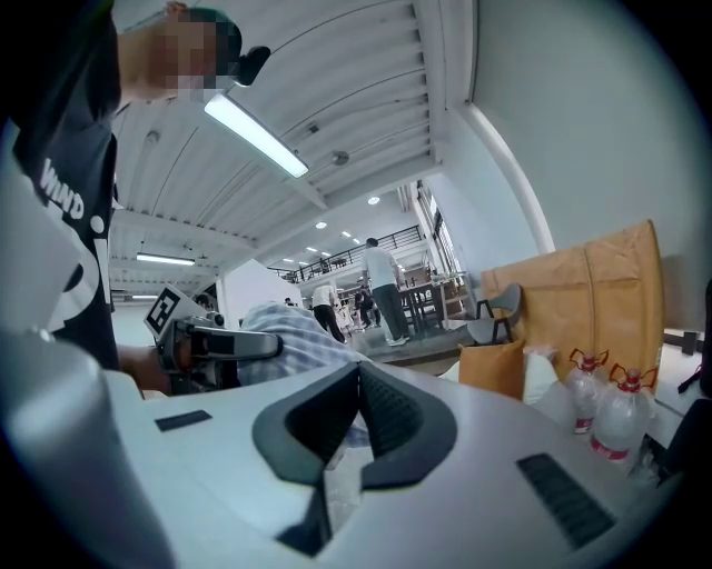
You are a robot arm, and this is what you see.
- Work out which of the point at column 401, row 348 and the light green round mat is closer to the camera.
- I can't find the light green round mat in this picture.
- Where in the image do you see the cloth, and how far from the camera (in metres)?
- column 294, row 335, 0.18 m
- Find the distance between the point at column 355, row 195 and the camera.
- 2.47 m.
